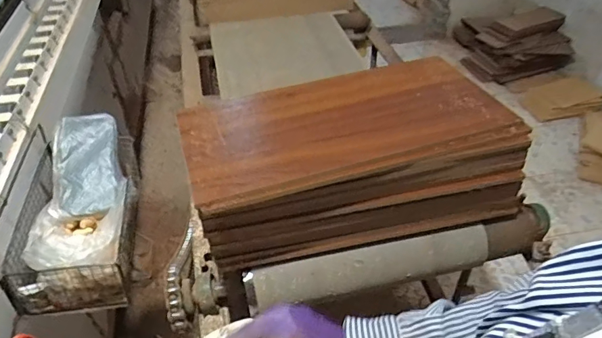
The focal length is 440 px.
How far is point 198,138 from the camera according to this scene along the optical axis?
0.671 meters

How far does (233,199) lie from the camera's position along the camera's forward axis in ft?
1.867

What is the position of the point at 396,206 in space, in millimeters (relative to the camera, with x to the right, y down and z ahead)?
(150, 59, 685)

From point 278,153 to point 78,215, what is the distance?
303mm

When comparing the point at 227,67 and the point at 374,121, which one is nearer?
the point at 374,121

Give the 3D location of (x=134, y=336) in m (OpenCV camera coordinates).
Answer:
(-0.511, 0.513, 1.343)

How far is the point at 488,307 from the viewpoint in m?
0.454

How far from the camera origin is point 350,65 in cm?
127.8

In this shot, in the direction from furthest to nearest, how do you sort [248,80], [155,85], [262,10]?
[155,85]
[262,10]
[248,80]

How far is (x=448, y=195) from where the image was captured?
69.4cm

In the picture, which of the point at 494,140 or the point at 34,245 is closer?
the point at 34,245

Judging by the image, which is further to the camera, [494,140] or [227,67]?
[227,67]

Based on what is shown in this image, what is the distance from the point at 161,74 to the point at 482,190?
2340 mm

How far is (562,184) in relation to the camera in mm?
2070

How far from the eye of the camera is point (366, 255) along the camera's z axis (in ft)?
2.344

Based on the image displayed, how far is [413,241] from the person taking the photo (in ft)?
2.401

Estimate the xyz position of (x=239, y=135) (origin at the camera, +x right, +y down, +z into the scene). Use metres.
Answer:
(-0.095, -0.051, 0.670)

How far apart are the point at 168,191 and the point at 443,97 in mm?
1411

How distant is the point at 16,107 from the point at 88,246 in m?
0.272

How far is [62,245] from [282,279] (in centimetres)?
31.8

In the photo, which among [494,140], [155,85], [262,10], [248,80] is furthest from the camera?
[155,85]

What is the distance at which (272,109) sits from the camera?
0.728 meters

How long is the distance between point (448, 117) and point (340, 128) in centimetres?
17.6
